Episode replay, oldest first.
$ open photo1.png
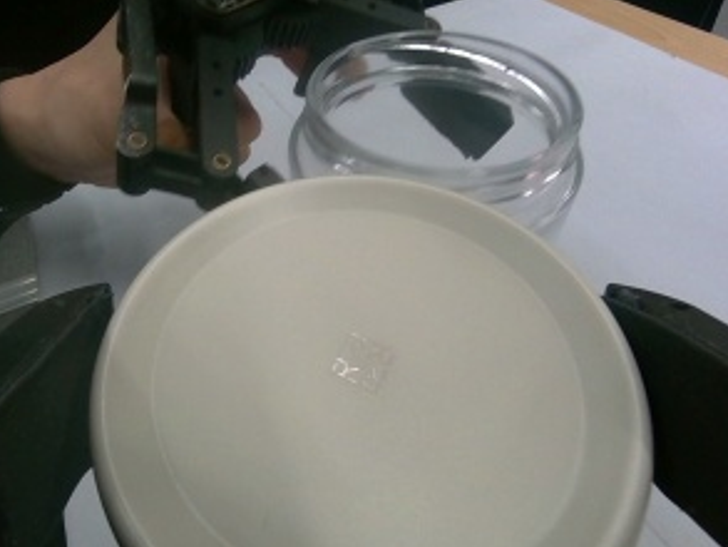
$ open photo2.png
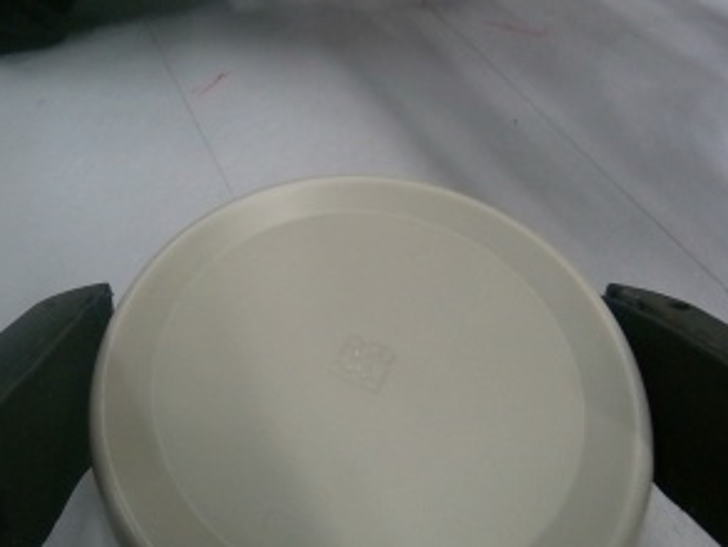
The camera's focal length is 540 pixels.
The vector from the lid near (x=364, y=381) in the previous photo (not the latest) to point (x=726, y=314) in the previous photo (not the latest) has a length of 10.3 in.
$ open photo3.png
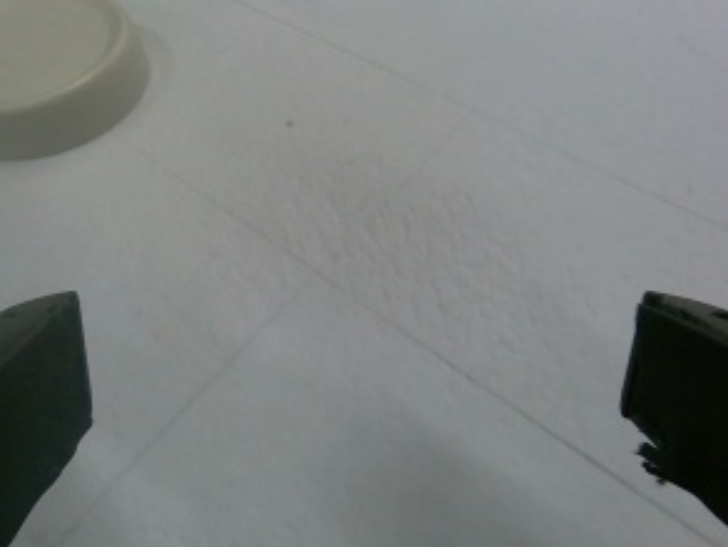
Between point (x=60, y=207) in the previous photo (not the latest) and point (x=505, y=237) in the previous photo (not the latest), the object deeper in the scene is point (x=60, y=207) in the previous photo (not the latest).
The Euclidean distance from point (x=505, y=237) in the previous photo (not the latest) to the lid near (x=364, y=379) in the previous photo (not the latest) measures 1.3 in.
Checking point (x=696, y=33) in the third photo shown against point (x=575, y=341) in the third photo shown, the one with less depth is point (x=575, y=341) in the third photo shown.
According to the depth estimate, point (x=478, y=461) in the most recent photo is 5.6 in from the camera.
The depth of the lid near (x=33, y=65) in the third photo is 7.4 in.
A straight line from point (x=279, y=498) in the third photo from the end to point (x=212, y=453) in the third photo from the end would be 0.4 in long.
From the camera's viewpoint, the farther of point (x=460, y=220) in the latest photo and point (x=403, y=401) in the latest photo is point (x=460, y=220) in the latest photo.
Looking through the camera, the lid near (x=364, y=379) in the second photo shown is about 3.0 in away.
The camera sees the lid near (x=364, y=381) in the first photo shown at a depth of 3.1 in.
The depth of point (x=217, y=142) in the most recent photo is 7.8 in.
